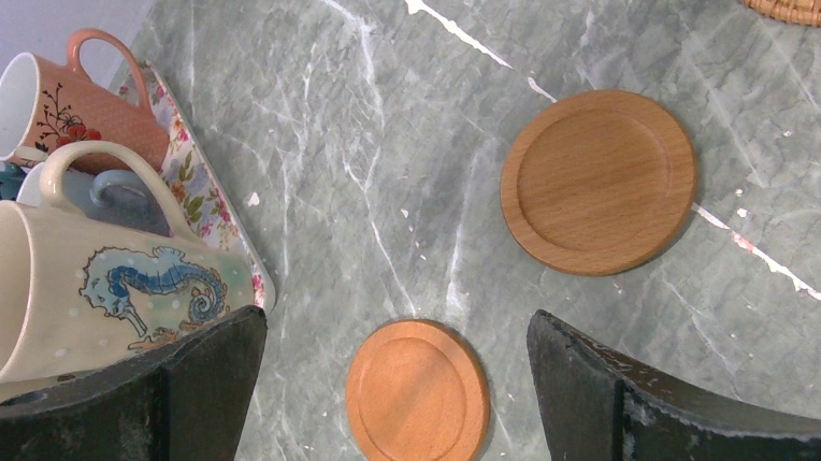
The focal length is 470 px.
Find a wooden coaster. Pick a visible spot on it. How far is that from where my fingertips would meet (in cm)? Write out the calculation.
Where the fingertips would meet: pixel (393, 315), depth ≈ 14.9 cm
Wooden coaster: pixel (598, 179), depth ≈ 22.1 cm
Ahead = object depth - fingertip depth = 22.1 - 14.9 = 7.2 cm
Right of the fingertips ≈ 9.5 cm
Down from the fingertips ≈ -5.6 cm
Straight-line distance = sqrt(ahead^2 + right^2 + down^2) = sqrt(7.2^2 + 9.5^2 + (-5.6)^2) = 13.2 cm
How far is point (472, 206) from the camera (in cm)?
25.9
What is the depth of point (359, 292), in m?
0.292
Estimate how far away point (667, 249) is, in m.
0.208
